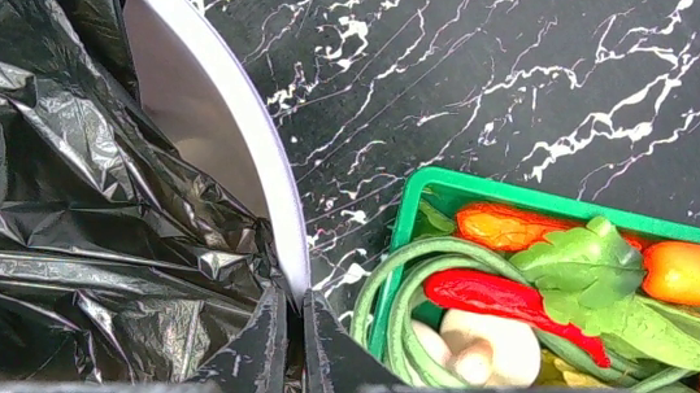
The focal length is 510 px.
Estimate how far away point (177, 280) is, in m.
0.166
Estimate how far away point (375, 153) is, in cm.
42.0
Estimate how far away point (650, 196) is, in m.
0.433
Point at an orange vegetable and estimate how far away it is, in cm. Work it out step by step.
Location: (681, 267)
Edge pixels: (678, 303), (680, 243)
Span in the image = √((680 - 678)² + (303 - 243)²) = 60 px
Actual span ≈ 4.3 cm
Distance = focal length × actual span / span in the image = 510 × 4.3 / 60 = 36.5 cm
